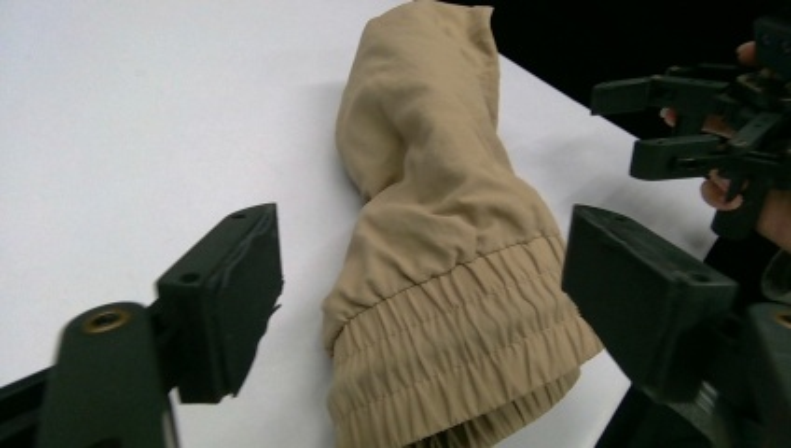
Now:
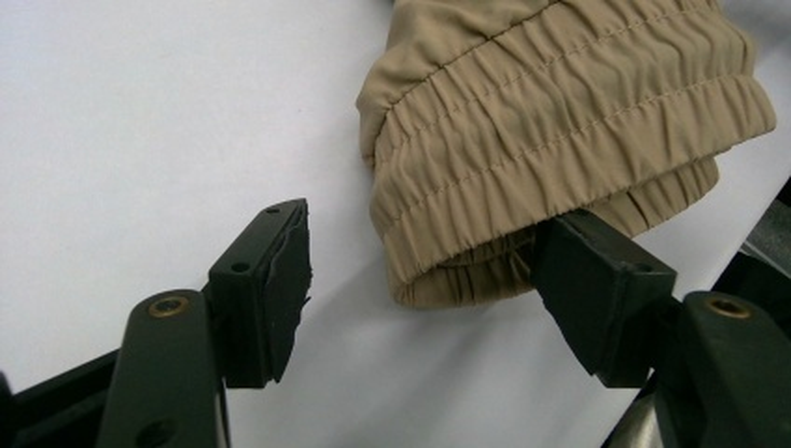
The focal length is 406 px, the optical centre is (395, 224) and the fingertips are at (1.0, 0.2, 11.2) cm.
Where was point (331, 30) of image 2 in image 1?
[305, 216]
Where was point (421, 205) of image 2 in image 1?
[365, 409]
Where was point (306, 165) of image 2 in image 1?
[279, 346]
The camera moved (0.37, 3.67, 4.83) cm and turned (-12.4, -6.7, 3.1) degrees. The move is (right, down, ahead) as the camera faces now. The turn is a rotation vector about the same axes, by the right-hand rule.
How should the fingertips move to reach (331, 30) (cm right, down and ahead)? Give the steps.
Same point in image 1: (305, 216)
Lens distortion: small
With the camera's turn undone = (305, 216) rotated by (12.4, 6.7, -3.1) degrees = (349, 131)
Parallax in y = 131 - 30 = 101 px
Pixels from centre = 131 - 224 = -93 px
Depth = (focal length · move down - pixels from centre · move ahead) / parallax = (406 · 3.67 - (-93) · 4.83) / 101 = (1490.02 - (-449.19)) / 101 = 1939.21 / 101 = 19.2 cm
Right of the camera = (x - centre x) · depth / focal length = (331 - 395) · 19.2 / 406 = -3.0 cm
Down from the camera = (y - centre y) · depth / focal length = (30 - 224) · 19.2 / 406 = -9.2 cm
From the fingertips = (right, down, depth) - fingertips = (-3.0, -9.2, 19.2) - (1.0, 0.2, 11.2) = (-4.0, -9.4, 8.0) cm
Between the fingers? no
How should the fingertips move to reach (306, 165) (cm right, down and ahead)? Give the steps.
Same point in image 1: (279, 346)
Lens distortion: small
With the camera's turn undone = (279, 346) rotated by (12.4, 6.7, -3.1) degrees = (337, 257)
Parallax in y = 257 - 165 = 92 px
Pixels from centre = 257 - 224 = 33 px
Depth = (focal length · move down - pixels from centre · move ahead) / parallax = (406 · 3.67 - 33 · 4.83) / 92 = (1490.02 - 159.39) / 92 = 1330.63 / 92 = 14.5 cm
Right of the camera = (x - centre x) · depth / focal length = (306 - 395) · 14.5 / 406 = -3.2 cm
Down from the camera = (y - centre y) · depth / focal length = (165 - 224) · 14.5 / 406 = -2.1 cm
From the fingertips = (right, down, depth) - fingertips = (-3.2, -2.1, 14.5) - (1.0, 0.2, 11.2) = (-4.2, -2.3, 3.3) cm
Between the fingers? no
